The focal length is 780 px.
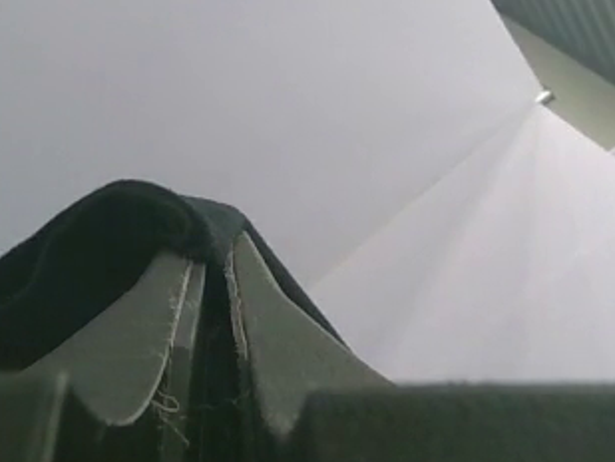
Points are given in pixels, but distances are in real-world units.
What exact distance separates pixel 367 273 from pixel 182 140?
397mm

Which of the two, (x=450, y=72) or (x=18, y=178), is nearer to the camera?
(x=18, y=178)

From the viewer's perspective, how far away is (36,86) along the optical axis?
2.869 feet

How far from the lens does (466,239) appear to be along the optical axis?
1201 millimetres

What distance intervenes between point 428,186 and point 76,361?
1.21 metres

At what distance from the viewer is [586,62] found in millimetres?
4382

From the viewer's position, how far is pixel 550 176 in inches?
46.73

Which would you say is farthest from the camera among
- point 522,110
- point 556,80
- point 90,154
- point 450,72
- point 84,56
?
point 556,80

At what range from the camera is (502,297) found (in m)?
1.14

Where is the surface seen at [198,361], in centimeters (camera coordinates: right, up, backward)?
(-1.3, -1.5, -9.0)

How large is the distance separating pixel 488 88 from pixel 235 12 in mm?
452

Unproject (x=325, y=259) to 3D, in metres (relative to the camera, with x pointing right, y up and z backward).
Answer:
(0.026, -0.043, -1.258)

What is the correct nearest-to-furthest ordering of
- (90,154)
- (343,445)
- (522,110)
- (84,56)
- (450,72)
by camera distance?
(343,445), (84,56), (90,154), (450,72), (522,110)

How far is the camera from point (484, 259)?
117.4 centimetres

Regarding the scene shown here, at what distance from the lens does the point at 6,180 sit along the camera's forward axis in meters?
0.93

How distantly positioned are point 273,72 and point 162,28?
0.17 metres

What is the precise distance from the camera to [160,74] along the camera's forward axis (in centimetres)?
93.9

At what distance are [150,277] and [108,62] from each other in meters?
0.84

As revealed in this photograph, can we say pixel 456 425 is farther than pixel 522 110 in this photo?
No

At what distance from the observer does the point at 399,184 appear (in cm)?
123.2

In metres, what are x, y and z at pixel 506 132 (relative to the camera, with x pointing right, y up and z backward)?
(0.309, 0.156, -1.253)

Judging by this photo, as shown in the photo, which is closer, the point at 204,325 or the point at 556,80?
the point at 204,325

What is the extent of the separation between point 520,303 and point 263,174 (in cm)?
39.3
